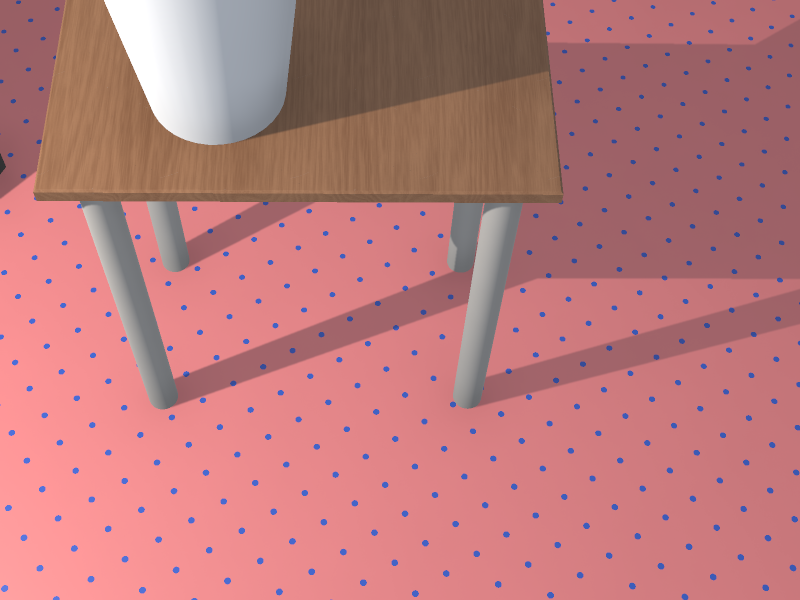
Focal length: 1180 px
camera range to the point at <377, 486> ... 65 cm
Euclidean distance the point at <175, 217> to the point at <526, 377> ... 22 cm
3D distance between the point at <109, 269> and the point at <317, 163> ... 12 cm
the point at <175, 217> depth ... 67 cm
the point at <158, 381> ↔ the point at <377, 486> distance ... 13 cm
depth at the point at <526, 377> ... 68 cm
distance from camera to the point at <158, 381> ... 64 cm
